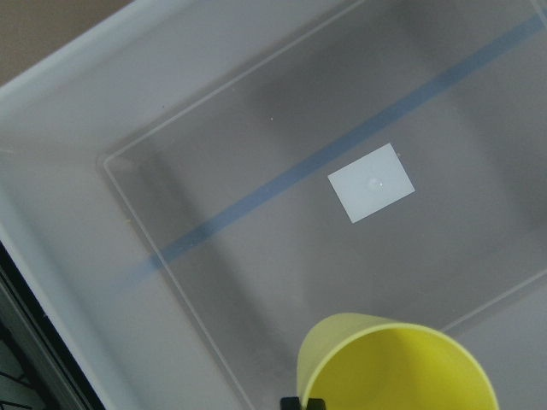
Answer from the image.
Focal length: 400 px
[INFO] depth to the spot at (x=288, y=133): 28 centimetres
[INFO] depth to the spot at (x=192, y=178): 28 centimetres
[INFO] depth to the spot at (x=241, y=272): 28 centimetres
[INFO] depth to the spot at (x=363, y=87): 28 centimetres
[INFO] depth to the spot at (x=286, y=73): 29 centimetres
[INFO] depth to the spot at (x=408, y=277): 28 centimetres
